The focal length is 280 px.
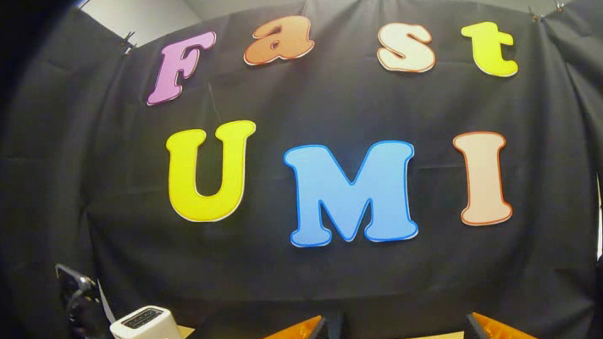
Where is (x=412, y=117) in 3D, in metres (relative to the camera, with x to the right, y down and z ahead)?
(0.289, -0.168, 0.683)

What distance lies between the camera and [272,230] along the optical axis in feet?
2.381

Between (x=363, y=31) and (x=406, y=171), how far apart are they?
1.730 feet

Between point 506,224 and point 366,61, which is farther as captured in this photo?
point 366,61

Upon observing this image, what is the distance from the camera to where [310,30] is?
2.578ft

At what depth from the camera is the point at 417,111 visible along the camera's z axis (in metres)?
0.681

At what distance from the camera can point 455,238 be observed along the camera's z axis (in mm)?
613

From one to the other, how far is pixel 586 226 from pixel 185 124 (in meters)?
1.305

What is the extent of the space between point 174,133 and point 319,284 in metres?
0.693

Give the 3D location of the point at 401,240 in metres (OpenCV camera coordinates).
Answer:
(0.257, 0.209, 0.649)

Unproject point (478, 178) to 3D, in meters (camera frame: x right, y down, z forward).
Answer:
(0.473, 0.016, 0.619)

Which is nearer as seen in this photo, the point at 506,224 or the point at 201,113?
the point at 506,224

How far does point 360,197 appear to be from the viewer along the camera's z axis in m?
0.689

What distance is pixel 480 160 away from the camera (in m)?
0.623

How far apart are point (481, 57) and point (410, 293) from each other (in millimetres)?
856

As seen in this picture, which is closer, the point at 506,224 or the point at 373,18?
the point at 506,224

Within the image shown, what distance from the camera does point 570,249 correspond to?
463mm

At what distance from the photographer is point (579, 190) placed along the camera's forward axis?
47.4 centimetres

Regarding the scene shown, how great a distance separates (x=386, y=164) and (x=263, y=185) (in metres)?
0.336

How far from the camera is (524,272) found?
1.759 feet

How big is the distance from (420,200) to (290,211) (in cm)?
34.9
